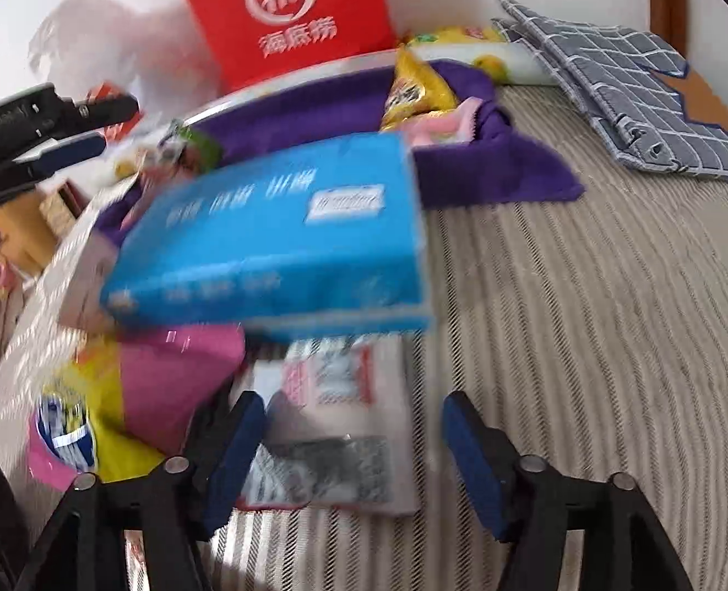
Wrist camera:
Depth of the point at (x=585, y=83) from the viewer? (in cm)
19.3cm

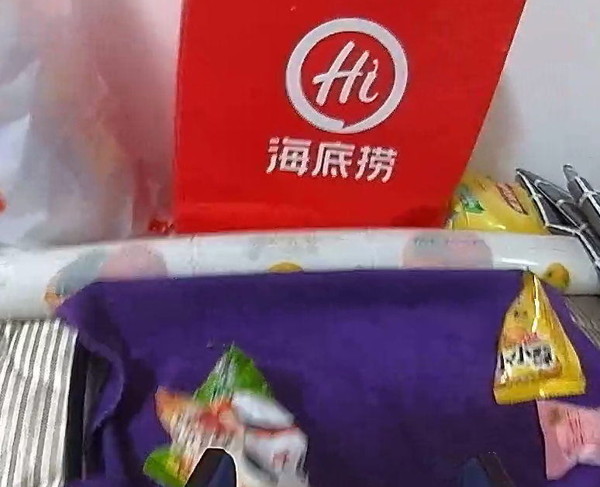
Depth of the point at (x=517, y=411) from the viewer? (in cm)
26.9cm

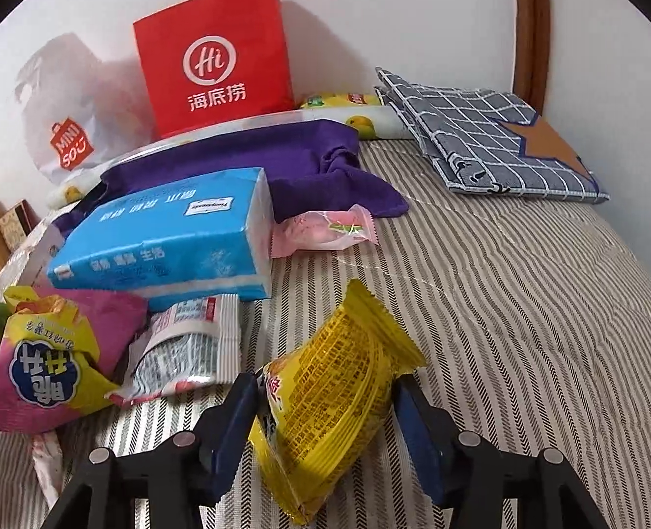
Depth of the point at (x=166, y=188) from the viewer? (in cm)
18.7cm

